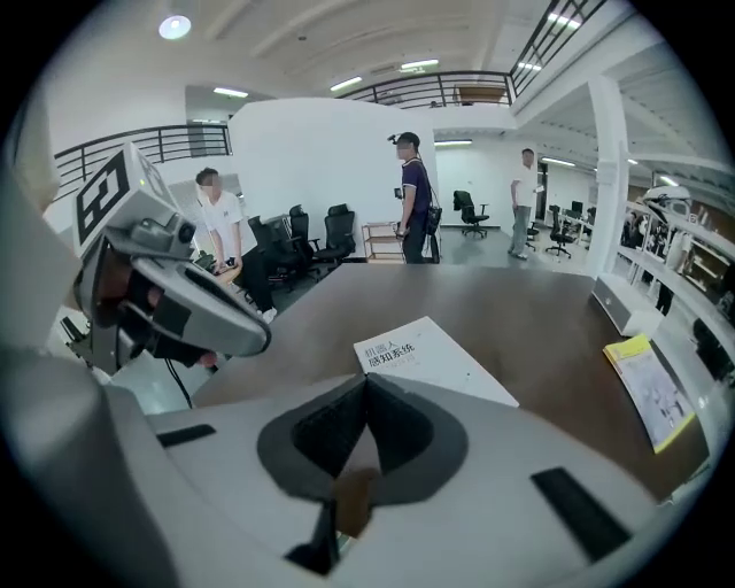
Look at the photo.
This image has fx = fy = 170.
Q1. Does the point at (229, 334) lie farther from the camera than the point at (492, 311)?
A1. no

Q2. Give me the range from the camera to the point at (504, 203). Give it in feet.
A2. 12.1 feet

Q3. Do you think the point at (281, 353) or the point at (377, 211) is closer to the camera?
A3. the point at (281, 353)

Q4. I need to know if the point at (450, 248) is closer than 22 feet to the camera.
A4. yes

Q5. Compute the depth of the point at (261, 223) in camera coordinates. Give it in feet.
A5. 7.3 feet

